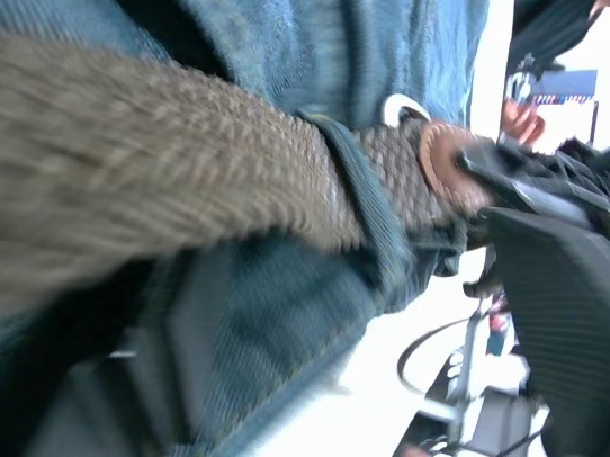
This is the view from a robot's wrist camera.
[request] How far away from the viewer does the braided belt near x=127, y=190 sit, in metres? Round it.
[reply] 0.07
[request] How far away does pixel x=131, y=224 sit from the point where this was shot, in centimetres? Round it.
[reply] 7
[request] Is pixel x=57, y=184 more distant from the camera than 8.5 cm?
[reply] no
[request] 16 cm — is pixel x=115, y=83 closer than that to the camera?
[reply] yes
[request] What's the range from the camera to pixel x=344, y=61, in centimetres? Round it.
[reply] 13
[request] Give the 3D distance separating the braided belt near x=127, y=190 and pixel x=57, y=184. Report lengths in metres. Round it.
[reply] 0.01
